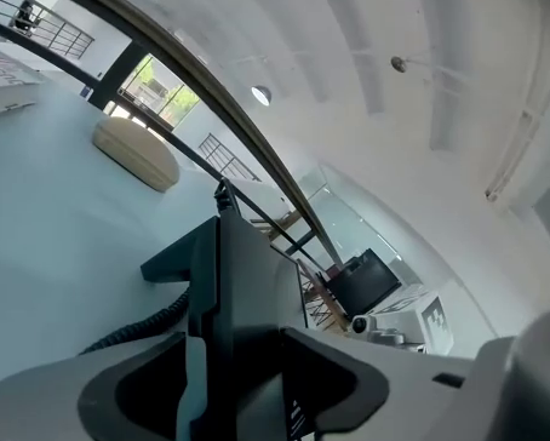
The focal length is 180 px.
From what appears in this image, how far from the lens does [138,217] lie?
0.18 m

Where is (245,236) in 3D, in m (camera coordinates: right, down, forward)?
(-0.018, 0.010, 0.114)

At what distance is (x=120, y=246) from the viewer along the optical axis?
0.13m

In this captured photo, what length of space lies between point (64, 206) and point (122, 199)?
8.1 cm

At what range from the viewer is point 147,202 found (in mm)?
219

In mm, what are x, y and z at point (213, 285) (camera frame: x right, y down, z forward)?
(-32, 35, 90)

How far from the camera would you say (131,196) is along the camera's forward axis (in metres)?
0.20

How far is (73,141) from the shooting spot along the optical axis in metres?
0.15

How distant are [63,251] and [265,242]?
0.509ft

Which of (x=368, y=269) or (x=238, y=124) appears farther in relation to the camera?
(x=368, y=269)

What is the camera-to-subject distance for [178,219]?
0.27m

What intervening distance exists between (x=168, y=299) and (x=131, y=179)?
0.656 feet

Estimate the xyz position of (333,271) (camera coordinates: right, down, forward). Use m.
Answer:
(0.537, 0.449, 1.620)

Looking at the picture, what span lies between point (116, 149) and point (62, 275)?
0.21 metres

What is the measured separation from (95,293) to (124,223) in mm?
95

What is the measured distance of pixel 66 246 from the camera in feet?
0.27

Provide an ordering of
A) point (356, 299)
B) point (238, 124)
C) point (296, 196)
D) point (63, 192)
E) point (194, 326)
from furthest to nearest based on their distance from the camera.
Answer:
1. point (356, 299)
2. point (296, 196)
3. point (238, 124)
4. point (63, 192)
5. point (194, 326)

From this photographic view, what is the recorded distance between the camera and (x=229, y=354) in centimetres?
7.6

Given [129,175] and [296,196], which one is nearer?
[129,175]

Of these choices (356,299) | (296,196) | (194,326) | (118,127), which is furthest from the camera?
(356,299)

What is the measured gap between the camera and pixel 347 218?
5.17 m

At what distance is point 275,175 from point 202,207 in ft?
1.67

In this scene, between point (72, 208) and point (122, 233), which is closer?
point (72, 208)
